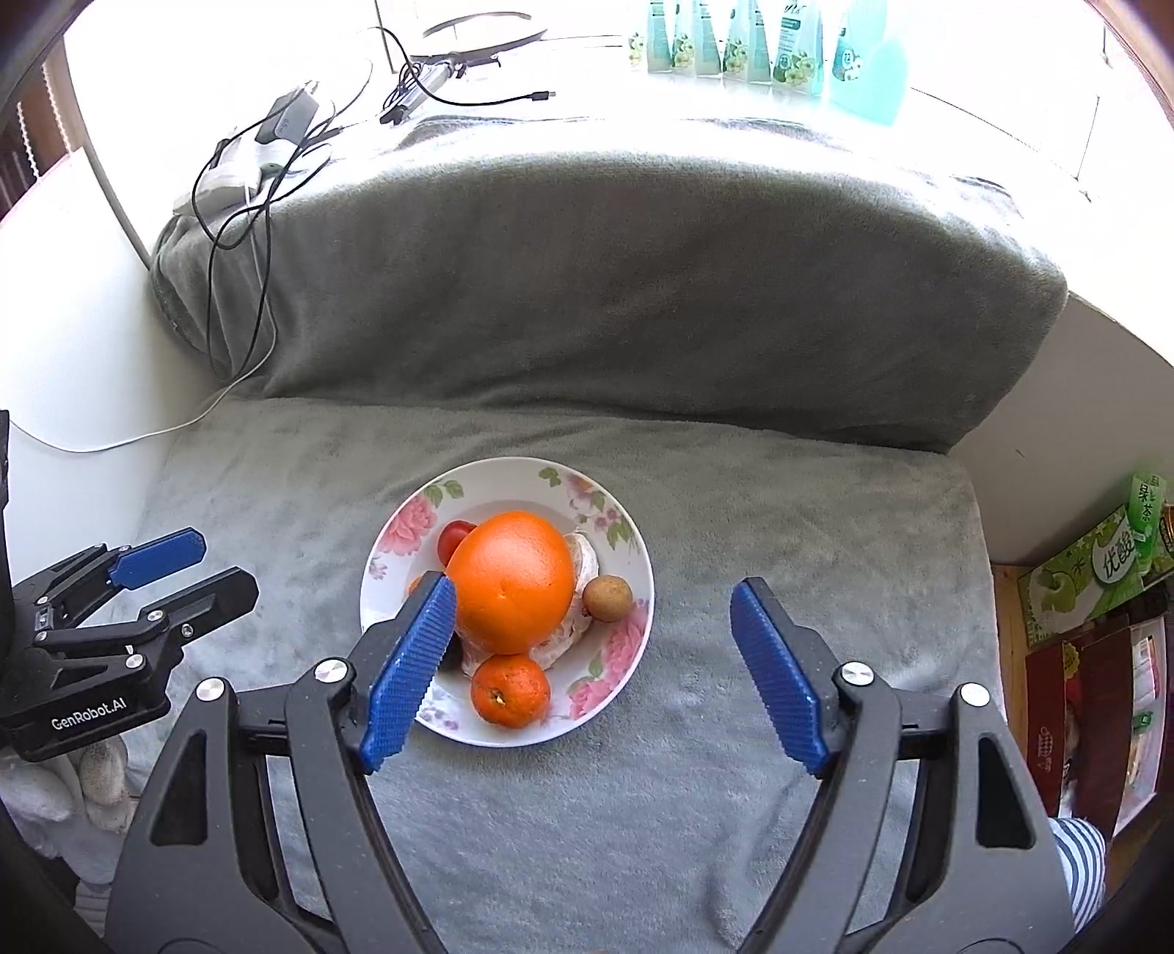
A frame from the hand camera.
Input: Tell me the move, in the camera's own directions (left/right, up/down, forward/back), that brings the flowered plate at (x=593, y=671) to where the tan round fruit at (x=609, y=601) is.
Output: right 8 millimeters, then up 43 millimeters, then back 4 millimeters
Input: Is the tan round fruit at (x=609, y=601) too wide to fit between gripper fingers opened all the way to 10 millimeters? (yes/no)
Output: yes
